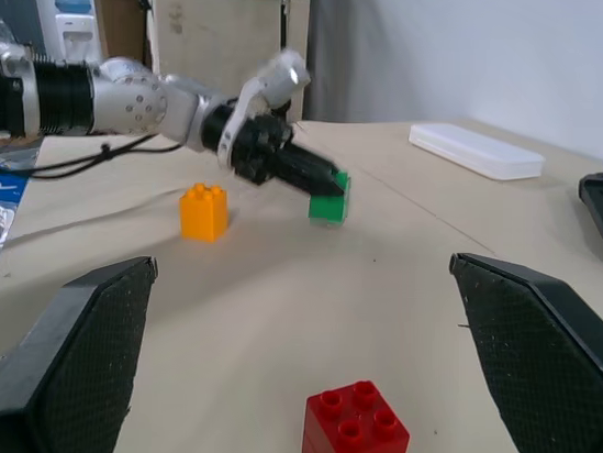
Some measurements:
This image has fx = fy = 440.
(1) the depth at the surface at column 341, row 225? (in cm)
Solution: Looks like 41.3 cm.
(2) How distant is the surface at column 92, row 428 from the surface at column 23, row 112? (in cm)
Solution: They're about 31.4 cm apart.
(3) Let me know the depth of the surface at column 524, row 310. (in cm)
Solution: The camera is 7.6 cm from the surface at column 524, row 310.
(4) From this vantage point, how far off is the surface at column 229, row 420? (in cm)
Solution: 20.9 cm from the camera.
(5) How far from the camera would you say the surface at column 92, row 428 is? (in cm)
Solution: Somewhere near 6.6 cm.
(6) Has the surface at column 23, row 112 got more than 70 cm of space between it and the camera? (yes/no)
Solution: no
